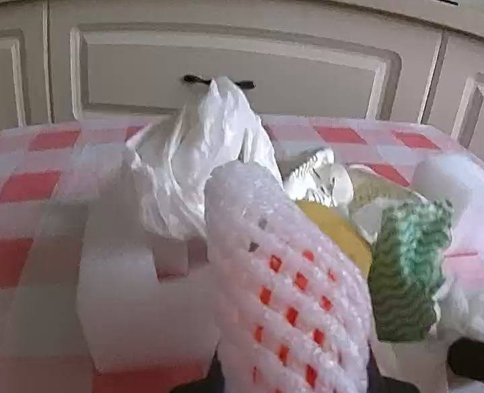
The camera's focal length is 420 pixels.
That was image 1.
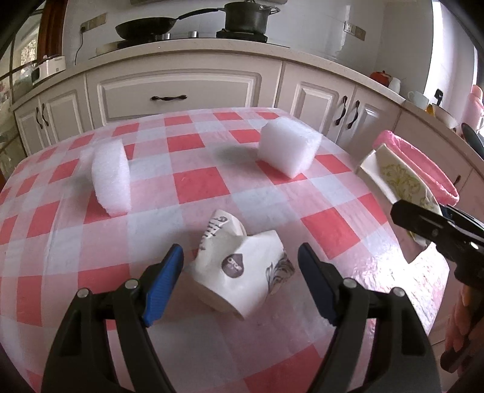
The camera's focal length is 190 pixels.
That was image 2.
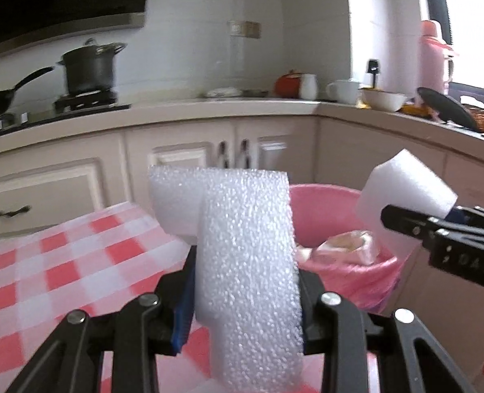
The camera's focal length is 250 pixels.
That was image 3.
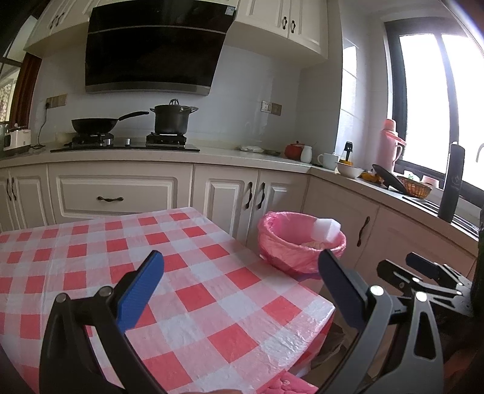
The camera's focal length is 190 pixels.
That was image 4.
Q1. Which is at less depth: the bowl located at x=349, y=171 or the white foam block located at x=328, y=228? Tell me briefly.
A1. the white foam block

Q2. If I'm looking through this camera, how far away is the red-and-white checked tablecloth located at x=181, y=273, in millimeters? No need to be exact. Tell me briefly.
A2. I'd estimate 349 mm.

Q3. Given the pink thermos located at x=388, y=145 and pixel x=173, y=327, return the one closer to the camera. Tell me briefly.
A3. pixel x=173, y=327

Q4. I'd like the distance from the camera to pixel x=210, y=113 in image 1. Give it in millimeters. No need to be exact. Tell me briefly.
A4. 183 mm from the camera.

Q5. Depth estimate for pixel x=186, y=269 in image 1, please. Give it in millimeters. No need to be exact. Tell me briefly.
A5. Pixel x=186, y=269 in image 1 sits about 184 mm away.

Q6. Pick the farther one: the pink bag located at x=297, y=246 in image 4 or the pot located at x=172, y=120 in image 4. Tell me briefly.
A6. I'd go with the pot.

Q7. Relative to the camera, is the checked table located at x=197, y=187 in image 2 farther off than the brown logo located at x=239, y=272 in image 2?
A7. yes

